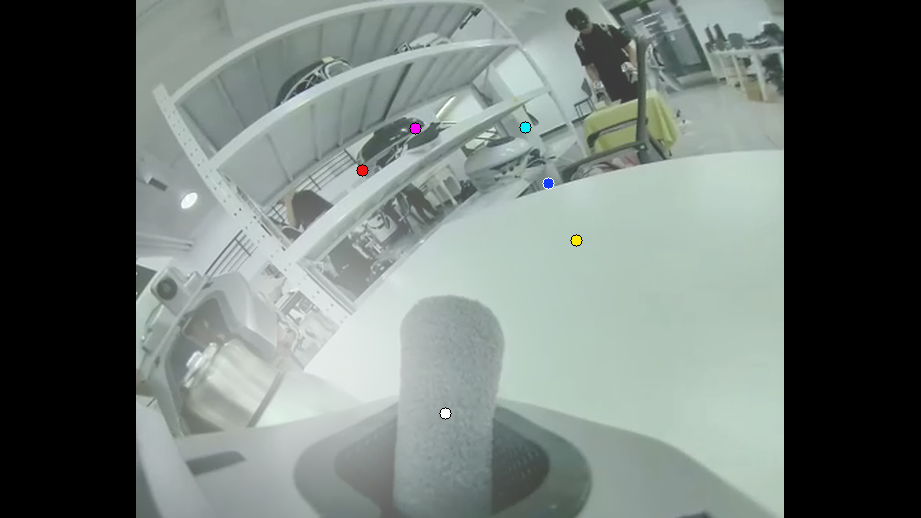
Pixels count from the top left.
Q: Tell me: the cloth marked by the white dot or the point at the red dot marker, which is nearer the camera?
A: cloth marked by the white dot
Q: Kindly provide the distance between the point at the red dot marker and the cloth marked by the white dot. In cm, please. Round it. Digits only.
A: 120
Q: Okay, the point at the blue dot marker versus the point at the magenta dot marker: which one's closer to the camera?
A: point at the magenta dot marker
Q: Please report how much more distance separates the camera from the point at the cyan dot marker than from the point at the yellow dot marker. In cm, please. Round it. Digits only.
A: 157
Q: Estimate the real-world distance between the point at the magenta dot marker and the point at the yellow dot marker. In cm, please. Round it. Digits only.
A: 95
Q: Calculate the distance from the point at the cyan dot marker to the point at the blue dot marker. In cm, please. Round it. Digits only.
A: 57
